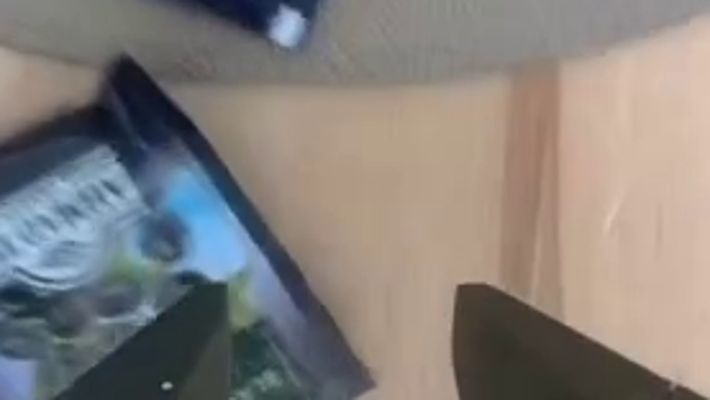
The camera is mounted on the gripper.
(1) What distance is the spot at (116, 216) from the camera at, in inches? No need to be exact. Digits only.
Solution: 5
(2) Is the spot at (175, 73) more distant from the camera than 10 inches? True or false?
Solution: False
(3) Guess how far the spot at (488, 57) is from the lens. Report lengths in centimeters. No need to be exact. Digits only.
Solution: 14
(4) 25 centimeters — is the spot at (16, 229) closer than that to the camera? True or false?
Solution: True
